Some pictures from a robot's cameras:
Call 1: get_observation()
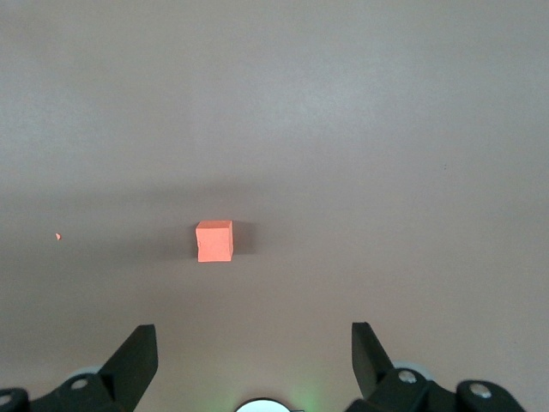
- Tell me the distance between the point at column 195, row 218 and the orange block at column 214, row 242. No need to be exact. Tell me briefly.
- Somewhere around 82mm.
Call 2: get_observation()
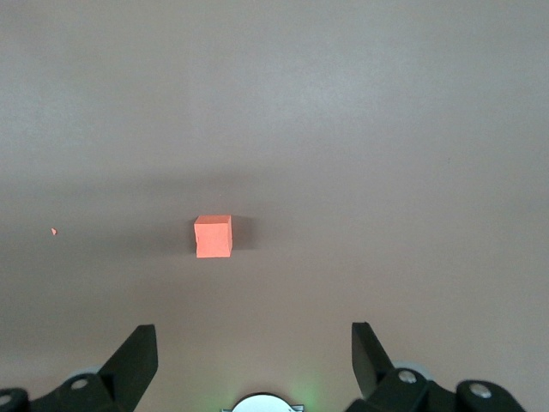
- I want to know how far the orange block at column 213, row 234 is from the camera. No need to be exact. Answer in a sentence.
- The camera is 577mm from the orange block at column 213, row 234.
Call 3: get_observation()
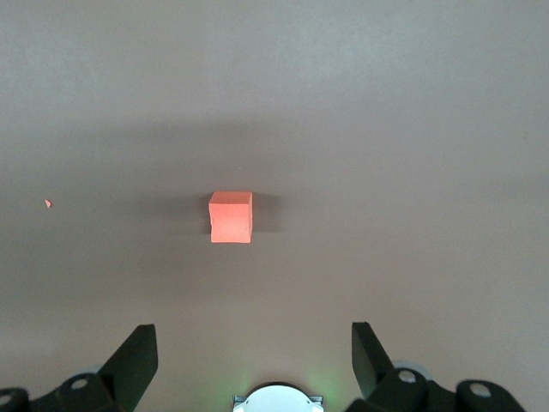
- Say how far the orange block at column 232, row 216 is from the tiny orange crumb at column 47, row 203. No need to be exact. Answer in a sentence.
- The distance is about 325mm.
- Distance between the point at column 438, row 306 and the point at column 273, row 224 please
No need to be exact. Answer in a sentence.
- I get 343mm.
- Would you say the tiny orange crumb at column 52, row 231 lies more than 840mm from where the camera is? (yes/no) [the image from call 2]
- no
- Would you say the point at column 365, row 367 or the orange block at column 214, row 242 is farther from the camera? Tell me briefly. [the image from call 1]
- Looks like the orange block at column 214, row 242.
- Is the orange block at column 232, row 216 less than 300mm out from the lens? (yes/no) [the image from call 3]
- no
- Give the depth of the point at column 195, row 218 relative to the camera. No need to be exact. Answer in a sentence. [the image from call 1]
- It's roughly 643mm from the lens.
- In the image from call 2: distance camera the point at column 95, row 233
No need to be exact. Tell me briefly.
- Close to 636mm.
